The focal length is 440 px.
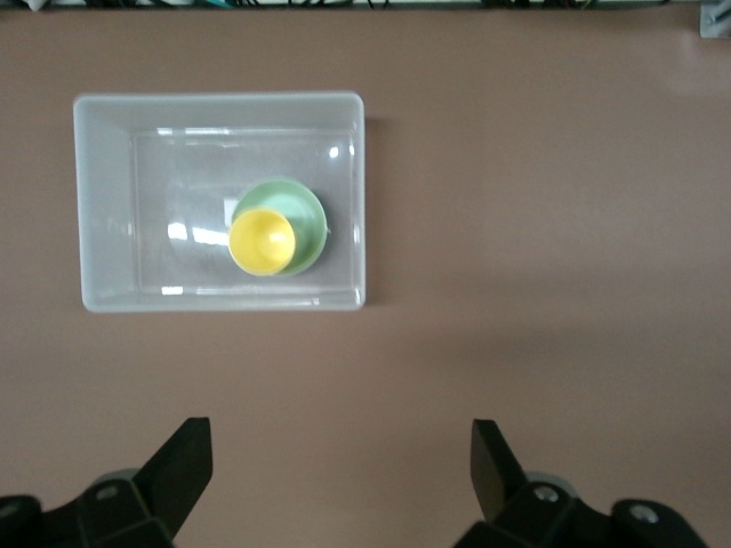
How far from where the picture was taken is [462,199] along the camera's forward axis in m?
0.59

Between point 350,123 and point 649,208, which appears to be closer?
point 350,123

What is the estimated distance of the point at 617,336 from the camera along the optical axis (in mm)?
604

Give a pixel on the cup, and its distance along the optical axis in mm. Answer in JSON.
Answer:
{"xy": [260, 242], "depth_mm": 515}

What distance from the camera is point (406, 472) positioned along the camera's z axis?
0.61 meters

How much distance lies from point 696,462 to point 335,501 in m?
0.51

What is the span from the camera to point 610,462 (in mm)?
612

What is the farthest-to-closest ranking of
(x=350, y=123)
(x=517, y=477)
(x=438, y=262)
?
(x=438, y=262), (x=350, y=123), (x=517, y=477)

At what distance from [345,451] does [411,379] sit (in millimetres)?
135

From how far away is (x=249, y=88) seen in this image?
578mm

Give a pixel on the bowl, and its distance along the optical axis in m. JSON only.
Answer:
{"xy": [302, 211], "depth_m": 0.547}

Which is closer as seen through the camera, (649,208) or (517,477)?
(517,477)

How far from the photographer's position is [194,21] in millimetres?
572

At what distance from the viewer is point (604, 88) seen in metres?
0.59

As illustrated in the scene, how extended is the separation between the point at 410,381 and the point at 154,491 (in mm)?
506

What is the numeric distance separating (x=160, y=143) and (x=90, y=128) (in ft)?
0.30

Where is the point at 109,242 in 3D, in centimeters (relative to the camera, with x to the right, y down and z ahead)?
(-31.5, -4.4, 53.2)

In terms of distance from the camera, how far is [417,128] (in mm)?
585

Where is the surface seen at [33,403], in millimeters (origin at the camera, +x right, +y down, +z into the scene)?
(-454, 169, 593)

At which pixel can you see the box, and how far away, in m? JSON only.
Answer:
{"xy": [110, 207], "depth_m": 0.535}
